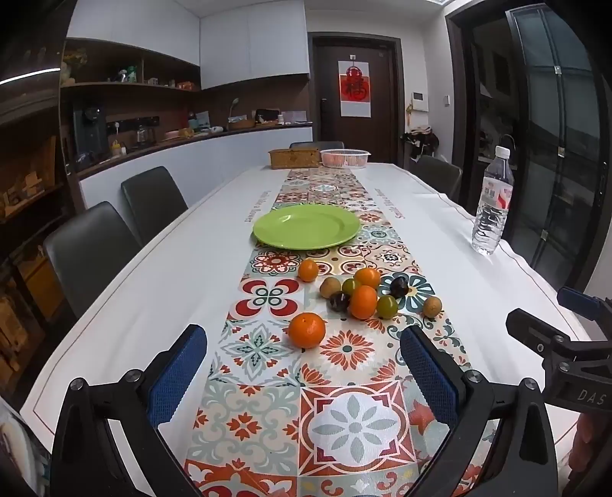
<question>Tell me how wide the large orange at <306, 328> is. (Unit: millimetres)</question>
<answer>Around 39 millimetres, I'd say.</answer>
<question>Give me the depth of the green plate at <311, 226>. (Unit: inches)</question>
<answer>Estimated at 19.7 inches.</answer>
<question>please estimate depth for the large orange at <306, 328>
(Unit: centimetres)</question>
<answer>About 23.2 centimetres from the camera.</answer>
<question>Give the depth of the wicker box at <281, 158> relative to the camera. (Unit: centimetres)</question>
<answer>Looks like 112.9 centimetres.</answer>
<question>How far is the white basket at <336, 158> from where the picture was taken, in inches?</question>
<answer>That's 42.9 inches.</answer>
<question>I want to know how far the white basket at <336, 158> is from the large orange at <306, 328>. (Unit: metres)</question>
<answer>My estimate is 1.047 metres.</answer>
